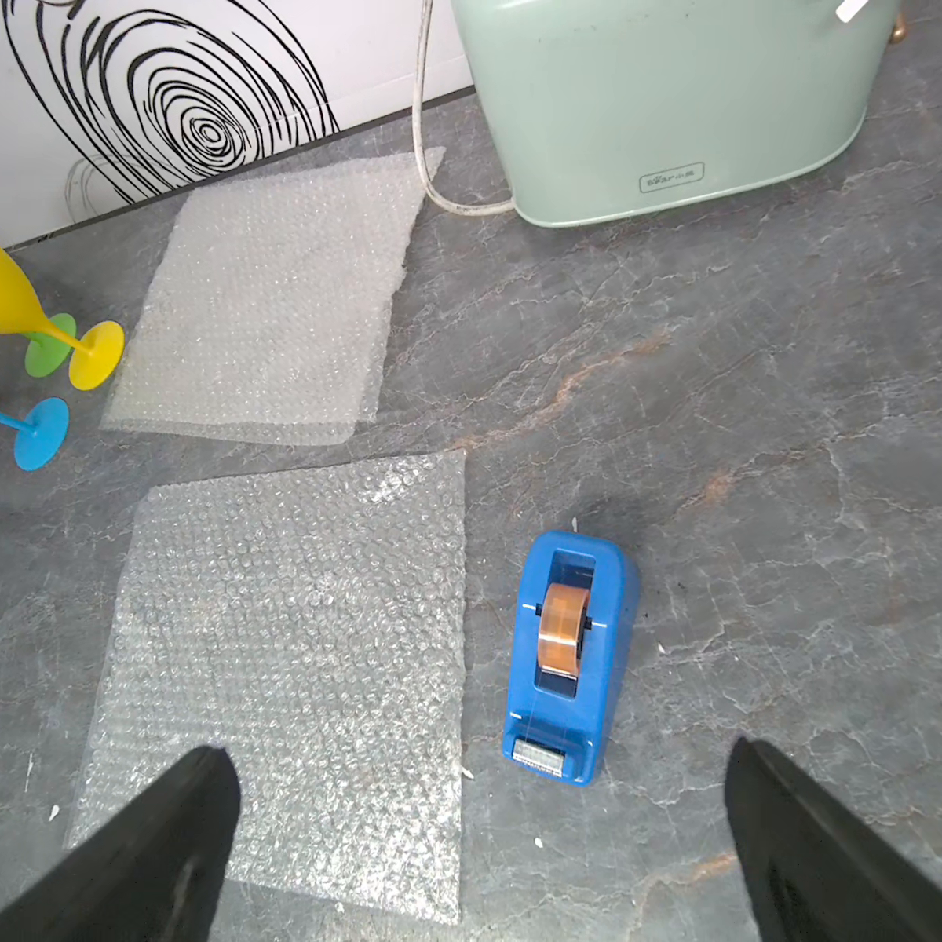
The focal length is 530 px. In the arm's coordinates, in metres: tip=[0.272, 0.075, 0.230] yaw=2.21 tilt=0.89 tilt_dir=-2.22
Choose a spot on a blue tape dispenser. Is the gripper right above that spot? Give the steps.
Blue tape dispenser: pixel (571, 652)
Where the gripper would land: (609, 723)
Error right in the image ≈ -0.012 m
Error up in the image ≈ 0.030 m
Image right, in the arm's axes = (cos(yaw), sin(yaw)) = (cos(2.21), sin(2.21)) = (-0.597, 0.803)
Image up, in the arm's axes = (-sin(yaw), cos(yaw)) = (-0.803, -0.597)
Move = error right × image right + error up × image up = -0.012 × (-0.597, 0.803) + 0.030 × (-0.803, -0.597) = (-0.017, -0.028) m
Goal = tip + move = (0.272, 0.075) + (-0.017, -0.028) = (0.255, 0.047) m
Length of the move = √((-0.017)² + (-0.028)²) = 0.033 m
Lined up (within 0.02 m)? 0.033 ≥ 0.02, so no
